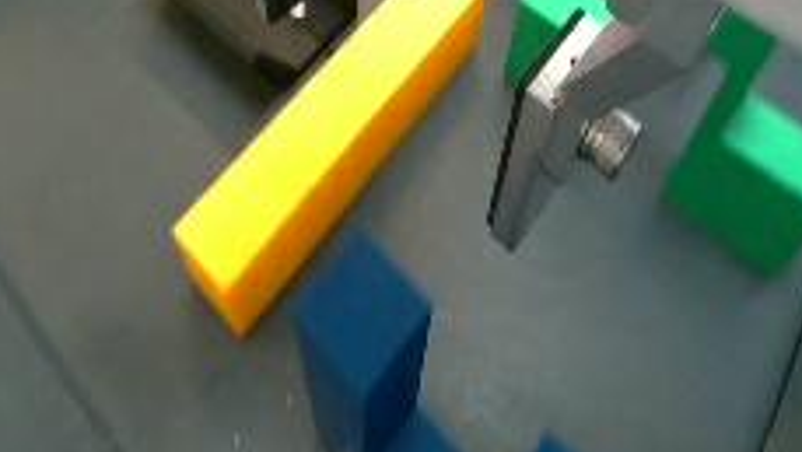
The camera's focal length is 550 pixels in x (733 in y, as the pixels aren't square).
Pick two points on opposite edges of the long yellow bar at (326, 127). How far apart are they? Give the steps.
Actual size ≈ 5.3 cm
Edge pixels: (291, 99), (375, 167)
Apparent size = √((375 − 291)² + (167 − 99)²) = 108 px
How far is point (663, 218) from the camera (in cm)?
28.9
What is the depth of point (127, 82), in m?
0.338
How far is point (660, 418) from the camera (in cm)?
24.5
